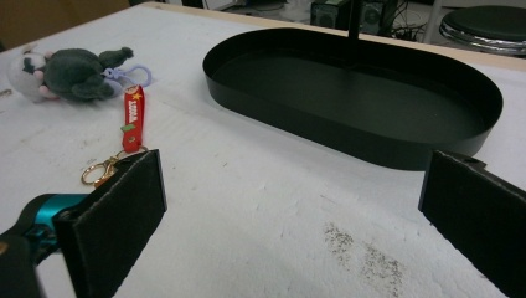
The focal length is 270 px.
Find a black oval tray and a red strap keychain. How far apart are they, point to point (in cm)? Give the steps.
Black oval tray: at (310, 124), depth ≈ 22.9 cm
Red strap keychain: at (133, 117), depth ≈ 28.0 cm
Difference across the image ≈ 17.6 cm
Depth difference = 28.0 - 22.9 = 5.1 cm
Total distance = √(difference across the image² + depth difference²) = √(17.6² + 5.1²) = 18.3 cm
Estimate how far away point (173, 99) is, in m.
0.31
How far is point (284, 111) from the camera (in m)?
0.24
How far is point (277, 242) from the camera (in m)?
0.17
